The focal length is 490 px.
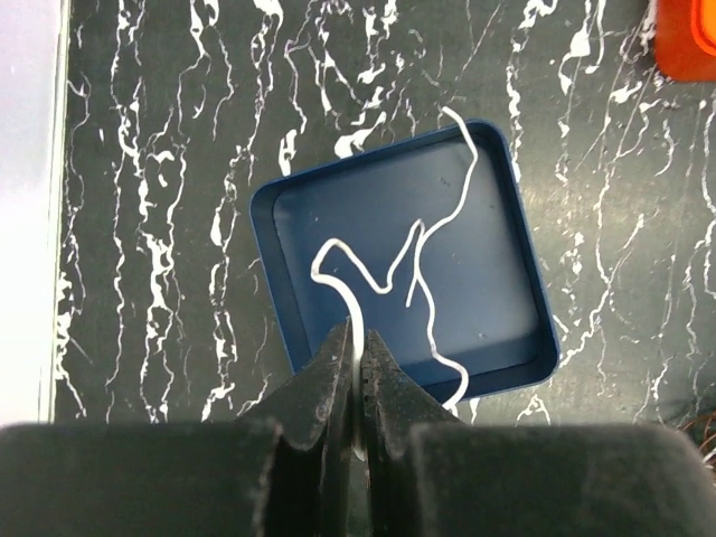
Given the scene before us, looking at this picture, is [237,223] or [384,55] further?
[237,223]

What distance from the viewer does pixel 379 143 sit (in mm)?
384

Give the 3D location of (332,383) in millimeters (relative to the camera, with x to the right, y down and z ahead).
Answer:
(-5, 23, 95)

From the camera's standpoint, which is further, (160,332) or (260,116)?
(160,332)

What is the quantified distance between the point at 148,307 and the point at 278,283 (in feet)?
0.46

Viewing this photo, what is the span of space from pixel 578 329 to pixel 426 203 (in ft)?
0.50

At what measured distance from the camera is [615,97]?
1.162 ft

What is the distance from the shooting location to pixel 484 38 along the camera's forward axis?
366mm

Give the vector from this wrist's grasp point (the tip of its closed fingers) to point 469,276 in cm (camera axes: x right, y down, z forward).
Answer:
(8.8, -1.3, 22.8)

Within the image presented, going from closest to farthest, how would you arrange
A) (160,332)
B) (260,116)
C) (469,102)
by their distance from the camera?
(469,102)
(260,116)
(160,332)

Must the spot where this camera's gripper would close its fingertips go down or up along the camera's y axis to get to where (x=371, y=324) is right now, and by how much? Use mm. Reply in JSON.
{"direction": "down", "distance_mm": 27}

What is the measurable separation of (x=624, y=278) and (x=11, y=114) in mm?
520

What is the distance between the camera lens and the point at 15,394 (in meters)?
0.44

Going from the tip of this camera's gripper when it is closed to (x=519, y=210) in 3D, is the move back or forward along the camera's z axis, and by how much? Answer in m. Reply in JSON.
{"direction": "forward", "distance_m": 0.175}

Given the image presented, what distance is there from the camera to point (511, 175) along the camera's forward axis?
0.32 m

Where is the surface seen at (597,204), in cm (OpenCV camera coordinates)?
(18.1, -4.8, 36.2)

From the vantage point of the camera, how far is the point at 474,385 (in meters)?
0.36

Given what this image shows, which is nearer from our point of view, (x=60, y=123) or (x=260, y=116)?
(x=260, y=116)

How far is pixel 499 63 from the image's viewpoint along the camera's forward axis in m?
0.37

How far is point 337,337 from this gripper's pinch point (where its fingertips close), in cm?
2.1

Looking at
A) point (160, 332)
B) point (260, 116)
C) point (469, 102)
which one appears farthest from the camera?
point (160, 332)

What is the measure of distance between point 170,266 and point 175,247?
17mm

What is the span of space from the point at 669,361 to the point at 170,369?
0.41 m

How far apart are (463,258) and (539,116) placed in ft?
0.40

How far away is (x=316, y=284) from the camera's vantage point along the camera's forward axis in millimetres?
399

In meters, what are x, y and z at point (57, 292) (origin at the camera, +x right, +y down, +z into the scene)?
(-0.274, 0.022, 0.441)

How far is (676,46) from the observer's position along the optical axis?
12.60 inches
